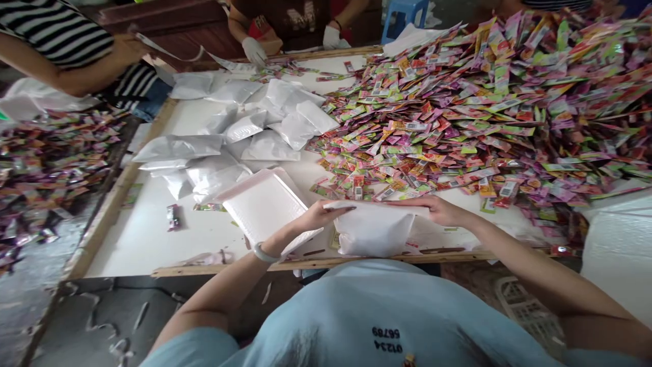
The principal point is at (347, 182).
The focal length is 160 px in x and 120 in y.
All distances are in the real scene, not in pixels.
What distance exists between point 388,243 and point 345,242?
0.314ft

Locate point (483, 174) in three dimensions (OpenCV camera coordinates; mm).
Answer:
(383, -29, 458)

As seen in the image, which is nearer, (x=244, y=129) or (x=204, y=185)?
(x=204, y=185)

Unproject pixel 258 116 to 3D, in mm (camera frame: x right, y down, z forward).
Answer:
(-308, -300, 560)

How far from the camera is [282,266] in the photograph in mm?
389

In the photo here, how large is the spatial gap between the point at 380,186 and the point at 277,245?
33.0cm

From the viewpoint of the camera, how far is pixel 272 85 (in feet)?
1.982

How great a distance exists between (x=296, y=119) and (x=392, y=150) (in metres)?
0.348

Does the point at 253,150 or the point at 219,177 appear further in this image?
the point at 253,150

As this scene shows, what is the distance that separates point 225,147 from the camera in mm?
527

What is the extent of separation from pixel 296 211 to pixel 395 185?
0.958ft

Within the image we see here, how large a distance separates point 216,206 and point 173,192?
0.145m

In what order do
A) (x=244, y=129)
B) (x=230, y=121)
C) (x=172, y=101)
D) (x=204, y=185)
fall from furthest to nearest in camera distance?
(x=172, y=101) → (x=230, y=121) → (x=244, y=129) → (x=204, y=185)

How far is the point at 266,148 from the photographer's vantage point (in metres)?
0.516

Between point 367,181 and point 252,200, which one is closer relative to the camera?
point 252,200

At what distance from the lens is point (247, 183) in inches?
17.65

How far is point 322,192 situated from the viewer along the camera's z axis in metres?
0.495

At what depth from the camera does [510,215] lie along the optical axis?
1.421 feet

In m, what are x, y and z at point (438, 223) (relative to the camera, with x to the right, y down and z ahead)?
(0.157, 0.095, 0.282)

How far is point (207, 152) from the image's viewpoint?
459 millimetres

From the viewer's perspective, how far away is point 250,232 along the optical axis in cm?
39.5

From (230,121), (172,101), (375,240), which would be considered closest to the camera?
(375,240)

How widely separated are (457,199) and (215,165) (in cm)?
71.2
